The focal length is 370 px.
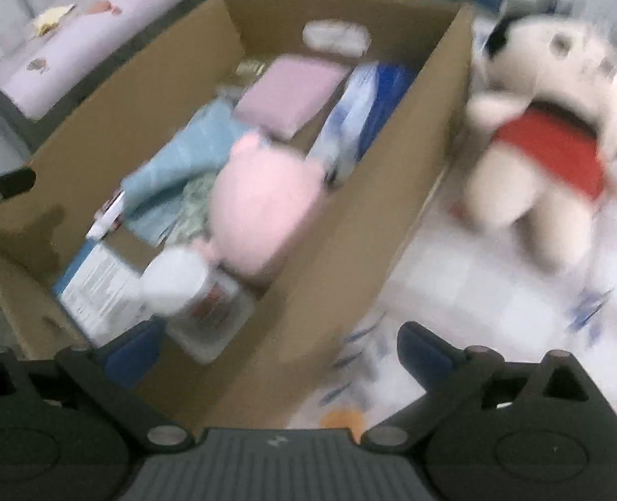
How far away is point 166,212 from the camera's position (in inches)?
12.90

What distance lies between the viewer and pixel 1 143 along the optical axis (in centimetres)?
92.6

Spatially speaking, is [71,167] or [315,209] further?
[71,167]

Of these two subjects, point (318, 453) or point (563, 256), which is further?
point (563, 256)

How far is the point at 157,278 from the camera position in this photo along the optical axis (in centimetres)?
23.2

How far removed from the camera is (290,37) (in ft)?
1.225

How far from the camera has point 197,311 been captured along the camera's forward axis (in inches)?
9.03

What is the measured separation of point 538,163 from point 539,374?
0.210 m

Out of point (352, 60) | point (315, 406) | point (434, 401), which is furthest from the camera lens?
point (352, 60)

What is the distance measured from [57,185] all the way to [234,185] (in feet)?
0.594

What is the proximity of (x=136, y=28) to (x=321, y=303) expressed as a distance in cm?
85.0

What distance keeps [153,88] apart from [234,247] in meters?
0.212

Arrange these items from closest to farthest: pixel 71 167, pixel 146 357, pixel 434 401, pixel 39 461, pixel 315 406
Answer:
1. pixel 39 461
2. pixel 434 401
3. pixel 146 357
4. pixel 315 406
5. pixel 71 167

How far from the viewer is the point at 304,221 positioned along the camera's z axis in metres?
0.241

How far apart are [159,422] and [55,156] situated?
312 millimetres

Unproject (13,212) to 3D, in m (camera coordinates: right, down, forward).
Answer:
(-0.263, -0.033, 0.260)

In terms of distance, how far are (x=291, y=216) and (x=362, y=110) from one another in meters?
0.128

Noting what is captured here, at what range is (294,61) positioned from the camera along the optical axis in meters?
0.388

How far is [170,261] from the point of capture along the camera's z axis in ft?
0.779

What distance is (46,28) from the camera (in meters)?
0.685

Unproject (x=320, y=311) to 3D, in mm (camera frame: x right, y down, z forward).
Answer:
(6, 31, 188)

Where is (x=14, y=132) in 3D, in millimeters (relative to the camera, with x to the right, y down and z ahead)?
(-1004, -406, 951)

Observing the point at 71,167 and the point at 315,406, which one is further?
the point at 71,167
